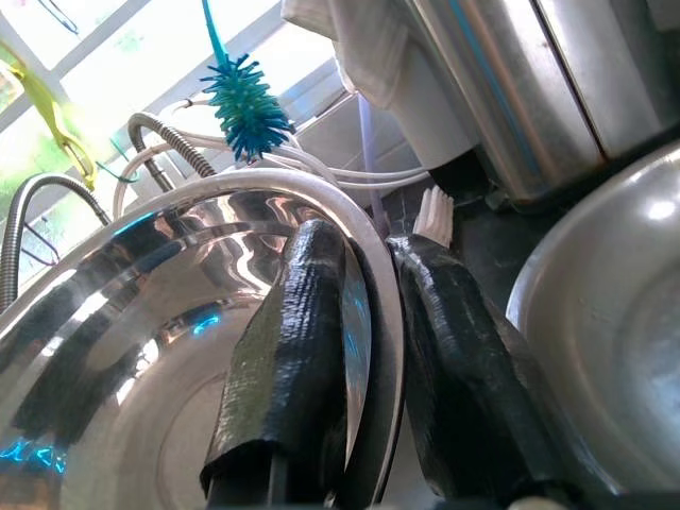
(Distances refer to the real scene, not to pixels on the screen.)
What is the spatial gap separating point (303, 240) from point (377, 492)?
0.147 ft

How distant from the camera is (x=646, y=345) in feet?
0.453

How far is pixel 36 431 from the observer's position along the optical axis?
0.142m

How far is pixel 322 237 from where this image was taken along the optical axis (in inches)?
3.28

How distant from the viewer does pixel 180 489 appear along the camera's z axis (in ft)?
0.440

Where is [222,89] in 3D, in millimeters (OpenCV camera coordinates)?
(-96, -134, 352)

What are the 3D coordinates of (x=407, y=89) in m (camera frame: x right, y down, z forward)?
(0.055, -0.128, 0.337)

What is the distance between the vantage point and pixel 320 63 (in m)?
0.530

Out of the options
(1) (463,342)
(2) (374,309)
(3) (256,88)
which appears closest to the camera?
(1) (463,342)

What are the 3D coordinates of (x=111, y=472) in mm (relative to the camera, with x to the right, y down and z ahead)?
(-76, 75, 141)

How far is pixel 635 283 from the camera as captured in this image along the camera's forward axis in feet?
0.501

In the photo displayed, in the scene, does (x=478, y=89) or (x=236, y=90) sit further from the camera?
(x=236, y=90)

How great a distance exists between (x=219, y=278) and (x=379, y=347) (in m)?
0.102

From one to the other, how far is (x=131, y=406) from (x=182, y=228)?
0.069 m

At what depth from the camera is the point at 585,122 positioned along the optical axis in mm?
229

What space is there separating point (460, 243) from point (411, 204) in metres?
0.130

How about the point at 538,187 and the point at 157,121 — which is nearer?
the point at 538,187

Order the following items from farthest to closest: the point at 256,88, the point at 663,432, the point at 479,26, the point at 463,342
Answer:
the point at 256,88
the point at 479,26
the point at 663,432
the point at 463,342

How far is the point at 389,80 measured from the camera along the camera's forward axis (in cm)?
33.3

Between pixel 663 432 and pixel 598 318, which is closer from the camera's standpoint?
pixel 663 432

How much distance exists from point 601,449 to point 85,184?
22.13 inches

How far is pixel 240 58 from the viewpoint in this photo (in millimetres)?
347

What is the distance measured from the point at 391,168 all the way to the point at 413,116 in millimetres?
121
